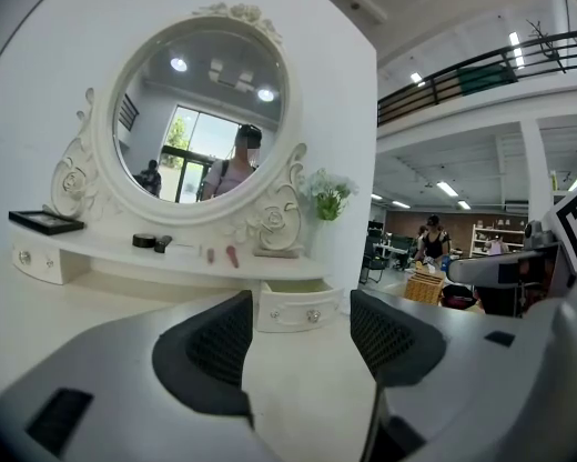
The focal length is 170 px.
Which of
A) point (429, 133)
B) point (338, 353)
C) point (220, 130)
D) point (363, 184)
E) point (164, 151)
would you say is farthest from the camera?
point (429, 133)

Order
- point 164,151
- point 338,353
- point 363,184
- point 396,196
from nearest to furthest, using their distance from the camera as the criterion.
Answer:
point 338,353 < point 164,151 < point 363,184 < point 396,196

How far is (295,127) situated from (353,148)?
28.6 cm

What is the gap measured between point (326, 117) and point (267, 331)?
632mm

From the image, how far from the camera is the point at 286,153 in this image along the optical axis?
410 mm

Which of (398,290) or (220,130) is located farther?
(398,290)

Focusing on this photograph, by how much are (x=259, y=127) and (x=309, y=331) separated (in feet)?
1.629

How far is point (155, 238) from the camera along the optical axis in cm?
30.2

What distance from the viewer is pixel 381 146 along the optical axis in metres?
2.647

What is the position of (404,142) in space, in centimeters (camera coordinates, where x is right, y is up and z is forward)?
(195.3, 145.7, 220.8)

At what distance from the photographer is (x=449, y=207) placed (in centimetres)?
416.1

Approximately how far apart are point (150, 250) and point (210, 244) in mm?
133

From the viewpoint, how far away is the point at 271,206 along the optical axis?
0.428 metres

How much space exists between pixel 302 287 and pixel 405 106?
364.1 centimetres

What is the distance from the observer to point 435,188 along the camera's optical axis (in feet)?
11.680

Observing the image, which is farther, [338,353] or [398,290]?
[398,290]

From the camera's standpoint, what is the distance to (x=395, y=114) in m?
2.349

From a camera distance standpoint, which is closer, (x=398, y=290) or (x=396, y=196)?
(x=398, y=290)

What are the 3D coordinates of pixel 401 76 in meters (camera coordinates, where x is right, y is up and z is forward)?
(2.296, 3.149, 2.141)

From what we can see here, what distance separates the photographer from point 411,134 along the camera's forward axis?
206.9cm

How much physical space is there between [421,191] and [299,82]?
531.8cm

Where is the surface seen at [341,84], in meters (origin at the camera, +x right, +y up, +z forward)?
(0.203, 0.577, 0.500)

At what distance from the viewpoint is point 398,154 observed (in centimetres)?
263.7
